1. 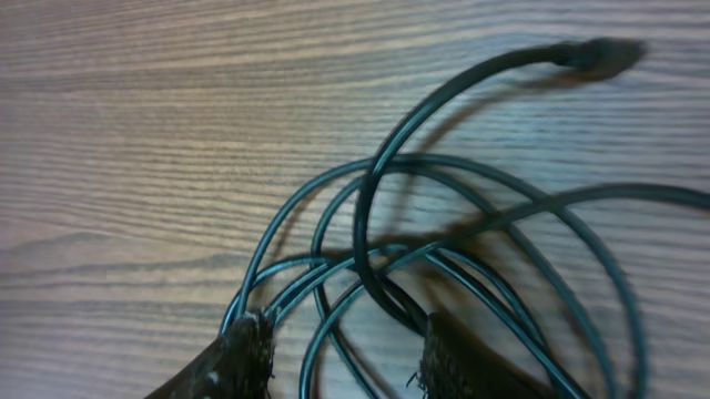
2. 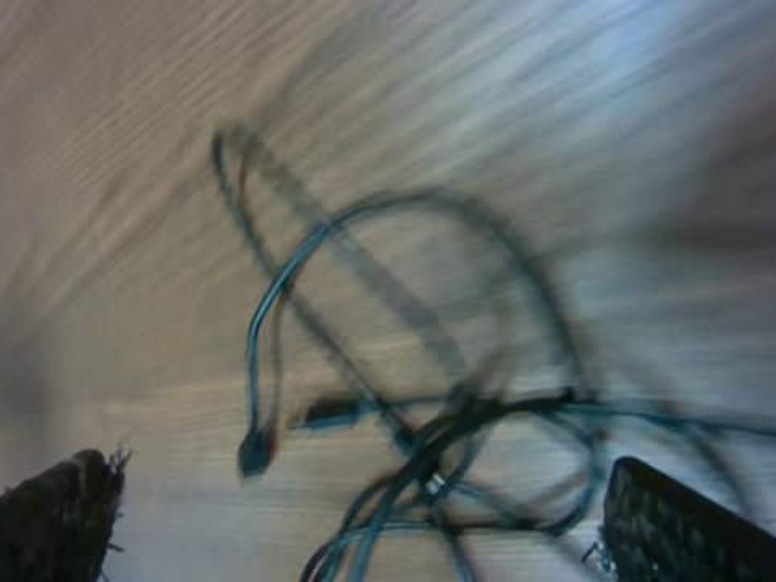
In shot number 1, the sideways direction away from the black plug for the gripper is left.
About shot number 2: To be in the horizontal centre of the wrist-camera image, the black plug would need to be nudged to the right.
